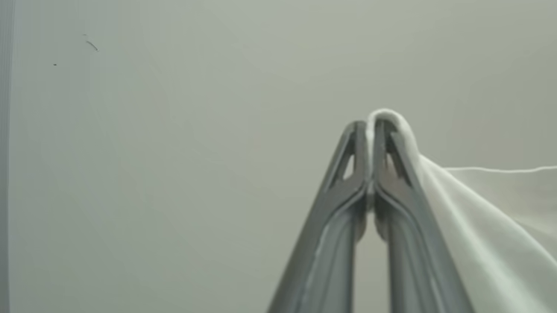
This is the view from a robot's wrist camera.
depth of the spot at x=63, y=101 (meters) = 0.60
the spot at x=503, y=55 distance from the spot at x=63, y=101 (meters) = 0.70
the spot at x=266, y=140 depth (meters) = 0.58
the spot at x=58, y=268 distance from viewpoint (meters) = 0.61
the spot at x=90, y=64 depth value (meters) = 0.59
